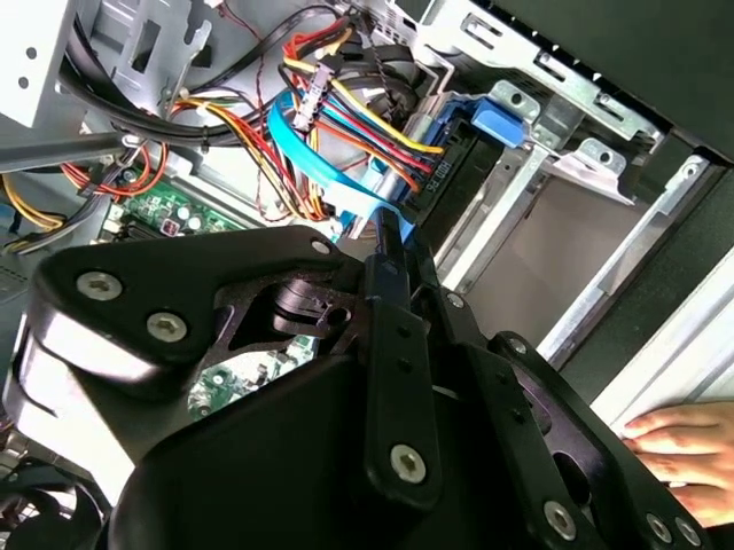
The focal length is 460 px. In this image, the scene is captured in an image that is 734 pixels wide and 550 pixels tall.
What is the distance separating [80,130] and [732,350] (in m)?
0.471

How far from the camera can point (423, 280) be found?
13.5 centimetres

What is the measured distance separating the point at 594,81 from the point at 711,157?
4.5cm

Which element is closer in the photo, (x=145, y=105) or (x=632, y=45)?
(x=632, y=45)

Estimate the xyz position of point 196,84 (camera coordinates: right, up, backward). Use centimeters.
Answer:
(-11.1, 12.3, -29.5)

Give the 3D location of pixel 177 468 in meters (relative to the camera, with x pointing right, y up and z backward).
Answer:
(-0.024, -0.025, -0.057)

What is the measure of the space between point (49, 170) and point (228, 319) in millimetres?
301

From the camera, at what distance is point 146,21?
0.762ft

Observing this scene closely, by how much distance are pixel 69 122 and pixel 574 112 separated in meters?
0.235

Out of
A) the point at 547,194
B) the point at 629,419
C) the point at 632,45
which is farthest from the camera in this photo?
the point at 629,419

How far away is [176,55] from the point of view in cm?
23.8

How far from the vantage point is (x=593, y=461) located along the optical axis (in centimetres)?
9.3

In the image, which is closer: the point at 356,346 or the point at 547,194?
the point at 356,346

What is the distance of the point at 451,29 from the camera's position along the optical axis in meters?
0.133

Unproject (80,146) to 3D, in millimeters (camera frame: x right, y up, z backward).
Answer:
(-154, 68, -242)

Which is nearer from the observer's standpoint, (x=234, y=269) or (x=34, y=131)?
(x=234, y=269)

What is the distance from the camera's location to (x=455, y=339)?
0.110 metres

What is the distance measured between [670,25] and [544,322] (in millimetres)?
129

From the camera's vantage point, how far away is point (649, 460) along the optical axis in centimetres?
34.4

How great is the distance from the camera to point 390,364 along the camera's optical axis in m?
0.082

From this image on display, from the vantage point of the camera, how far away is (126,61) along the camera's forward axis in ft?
0.782

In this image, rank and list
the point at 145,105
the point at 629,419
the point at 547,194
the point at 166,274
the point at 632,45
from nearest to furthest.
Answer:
the point at 166,274
the point at 632,45
the point at 145,105
the point at 547,194
the point at 629,419

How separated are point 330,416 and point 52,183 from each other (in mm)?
335
